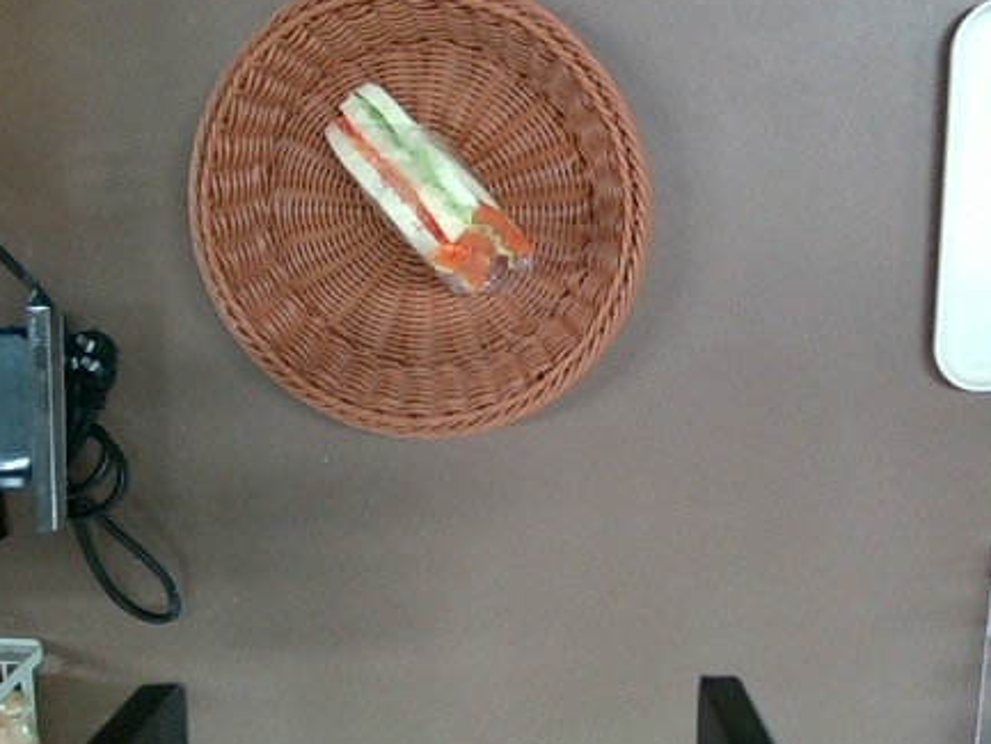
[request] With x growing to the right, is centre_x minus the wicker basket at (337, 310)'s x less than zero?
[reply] no
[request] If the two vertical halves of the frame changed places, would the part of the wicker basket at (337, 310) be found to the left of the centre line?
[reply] no
